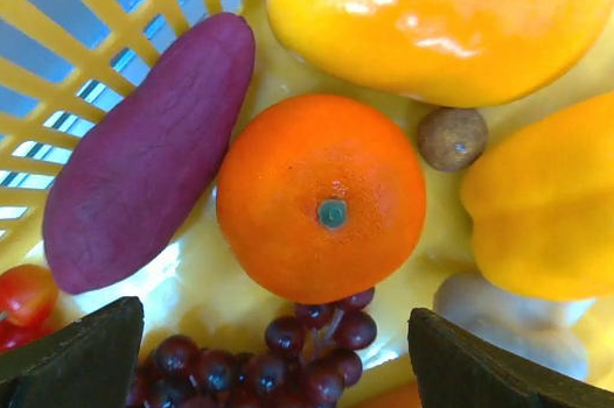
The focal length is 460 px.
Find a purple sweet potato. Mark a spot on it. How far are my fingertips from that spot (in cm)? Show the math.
Where the fingertips would meet: at (273, 315), depth ≈ 14.9 cm
Purple sweet potato: at (134, 177), depth ≈ 15.2 cm
Ahead = object depth − fingertip depth = 15.2 − 14.9 = 0.3 cm
Right of the fingertips ≈ -4.6 cm
Down from the fingertips ≈ -4.5 cm
Total distance = √(ahead² + right² + down²) = √(0.3² + (-4.6)² + (-4.5)²) = 6.4 cm
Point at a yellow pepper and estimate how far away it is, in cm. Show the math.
Location: (552, 196)
Edge pixels: (551, 115), (551, 299)
Size in the image = 299 − 115 = 184 px
True size ≈ 6.3 cm
Depth = focal length × true size / size in the image = 460 × 6.3 / 184 = 15.8 cm
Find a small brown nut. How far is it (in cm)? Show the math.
Location: (453, 134)
Edge pixels: (417, 139), (487, 139)
Size in the image = 487 − 417 = 70 px
True size ≈ 2.7 cm
Depth = focal length × true size / size in the image = 460 × 2.7 / 70 = 17.7 cm
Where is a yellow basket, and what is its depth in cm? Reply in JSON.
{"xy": [13, 62], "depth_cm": 11.3}
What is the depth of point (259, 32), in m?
0.188
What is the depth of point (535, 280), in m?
0.157
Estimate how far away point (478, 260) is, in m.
0.179
